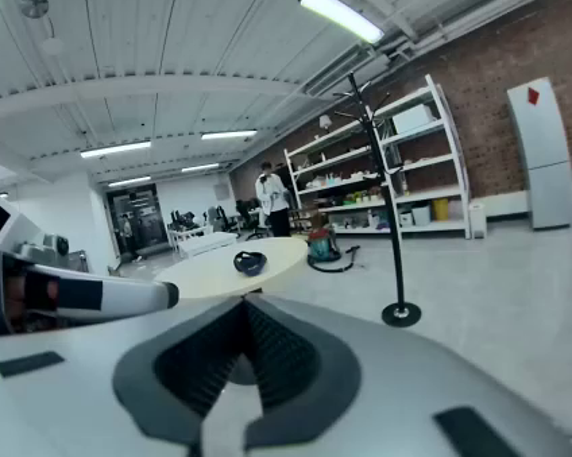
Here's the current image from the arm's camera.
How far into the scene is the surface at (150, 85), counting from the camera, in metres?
~1.681 metres
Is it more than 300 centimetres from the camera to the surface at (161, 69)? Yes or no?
No
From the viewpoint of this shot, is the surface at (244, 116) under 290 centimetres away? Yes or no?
No
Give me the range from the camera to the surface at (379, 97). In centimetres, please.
~296.5 centimetres
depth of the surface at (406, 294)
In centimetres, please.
~170.2 centimetres
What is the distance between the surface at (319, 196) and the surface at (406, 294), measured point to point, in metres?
~3.153 metres
